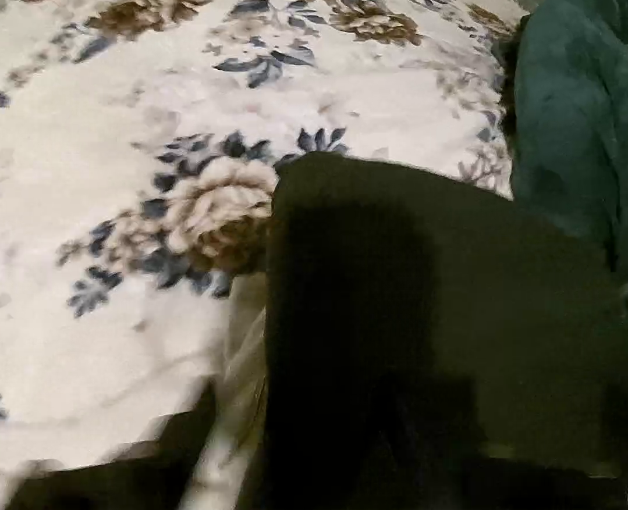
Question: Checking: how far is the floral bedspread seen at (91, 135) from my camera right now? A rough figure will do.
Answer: about 0.25 m

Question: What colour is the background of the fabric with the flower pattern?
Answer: Cream or off-white

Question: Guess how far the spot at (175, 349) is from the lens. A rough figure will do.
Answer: about 0.21 m

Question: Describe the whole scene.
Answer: A pale fabric printed with brown and cream flowers and dark blue-grey leaves fills much of the view. A dark olive-coloured object with a rounded corner covers much of the lower right, and a dark teal-green cloth is at the upper right. The lower part of the photo is in deep shadow.

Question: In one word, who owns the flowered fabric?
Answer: Unknown; the photo can't show who owns it.

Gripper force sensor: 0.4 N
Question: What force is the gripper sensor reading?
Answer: 0.4 N

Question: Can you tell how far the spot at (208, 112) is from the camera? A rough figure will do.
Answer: about 0.28 m

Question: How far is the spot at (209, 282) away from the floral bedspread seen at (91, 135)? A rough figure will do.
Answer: about 0.18 m

